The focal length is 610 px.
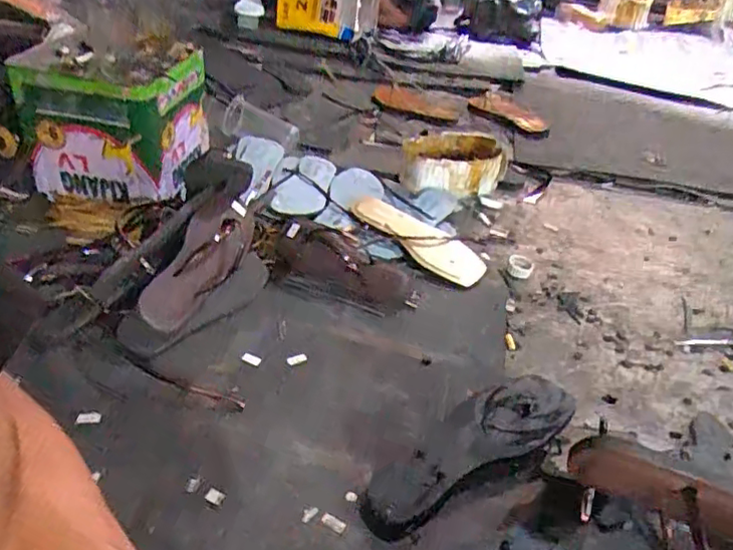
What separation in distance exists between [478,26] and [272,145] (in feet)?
3.54

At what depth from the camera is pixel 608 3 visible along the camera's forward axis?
2403 mm

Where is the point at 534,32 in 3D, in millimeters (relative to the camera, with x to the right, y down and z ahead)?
(543, -783, 1983)

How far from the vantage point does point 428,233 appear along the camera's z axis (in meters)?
1.04

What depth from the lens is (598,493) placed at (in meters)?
0.47

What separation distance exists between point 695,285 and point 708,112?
85.8 centimetres

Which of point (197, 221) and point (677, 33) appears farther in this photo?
point (677, 33)

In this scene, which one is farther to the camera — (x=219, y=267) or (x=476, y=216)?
(x=476, y=216)

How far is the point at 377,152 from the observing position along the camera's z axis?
1.35 meters

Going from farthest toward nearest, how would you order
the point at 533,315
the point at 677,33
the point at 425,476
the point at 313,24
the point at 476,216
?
the point at 677,33, the point at 313,24, the point at 476,216, the point at 533,315, the point at 425,476

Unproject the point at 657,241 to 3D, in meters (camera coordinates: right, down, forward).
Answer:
(0.538, -0.062, 1.137)

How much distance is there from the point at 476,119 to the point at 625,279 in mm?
573

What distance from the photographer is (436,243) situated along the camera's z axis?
1017mm

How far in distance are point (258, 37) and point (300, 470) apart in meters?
1.42

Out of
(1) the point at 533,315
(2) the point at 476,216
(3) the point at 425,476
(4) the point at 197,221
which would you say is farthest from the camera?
(2) the point at 476,216

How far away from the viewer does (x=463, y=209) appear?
1.16 meters

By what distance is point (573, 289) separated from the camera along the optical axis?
99.6 cm

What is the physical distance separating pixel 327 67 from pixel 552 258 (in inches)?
34.45

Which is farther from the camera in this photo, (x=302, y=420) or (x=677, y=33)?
(x=677, y=33)

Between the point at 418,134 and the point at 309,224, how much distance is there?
1.482 feet

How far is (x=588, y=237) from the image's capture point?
1.11 m

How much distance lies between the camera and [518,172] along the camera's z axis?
125.9 centimetres

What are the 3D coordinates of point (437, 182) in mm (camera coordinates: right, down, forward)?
(134, -175, 1160)
